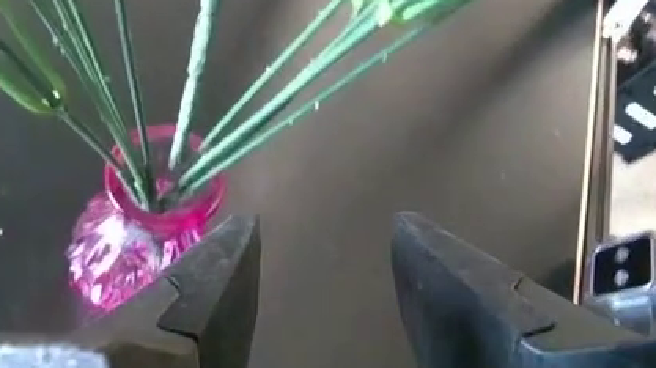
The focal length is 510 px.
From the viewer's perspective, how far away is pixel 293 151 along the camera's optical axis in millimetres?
316

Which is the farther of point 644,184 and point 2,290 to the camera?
point 644,184

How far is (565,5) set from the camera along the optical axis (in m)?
0.554

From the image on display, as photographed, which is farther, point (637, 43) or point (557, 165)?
point (637, 43)

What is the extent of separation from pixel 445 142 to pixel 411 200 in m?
0.065

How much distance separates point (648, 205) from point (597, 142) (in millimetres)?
1743

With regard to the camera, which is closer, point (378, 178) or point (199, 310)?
point (199, 310)

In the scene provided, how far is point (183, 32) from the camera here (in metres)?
0.321

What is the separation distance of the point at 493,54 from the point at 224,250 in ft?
1.391

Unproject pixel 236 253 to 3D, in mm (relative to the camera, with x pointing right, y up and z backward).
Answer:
(-15, -11, -80)

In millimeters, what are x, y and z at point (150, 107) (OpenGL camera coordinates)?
(-103, 44, -286)

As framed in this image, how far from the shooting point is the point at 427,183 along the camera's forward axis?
1.151 ft

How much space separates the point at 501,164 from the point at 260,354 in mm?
234

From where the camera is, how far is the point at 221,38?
1.091 feet

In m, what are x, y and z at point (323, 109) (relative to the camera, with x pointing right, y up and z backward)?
(-0.004, 0.050, -0.341)

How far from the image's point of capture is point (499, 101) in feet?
1.398

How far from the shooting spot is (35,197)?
23.8 cm

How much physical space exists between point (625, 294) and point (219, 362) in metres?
0.330

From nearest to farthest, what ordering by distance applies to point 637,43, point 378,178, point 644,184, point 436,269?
point 436,269 < point 378,178 < point 637,43 < point 644,184

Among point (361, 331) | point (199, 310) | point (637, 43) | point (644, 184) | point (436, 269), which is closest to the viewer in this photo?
point (199, 310)

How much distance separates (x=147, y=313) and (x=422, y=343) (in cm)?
5.0

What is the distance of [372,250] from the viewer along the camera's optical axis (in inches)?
12.12

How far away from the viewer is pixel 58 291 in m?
0.225
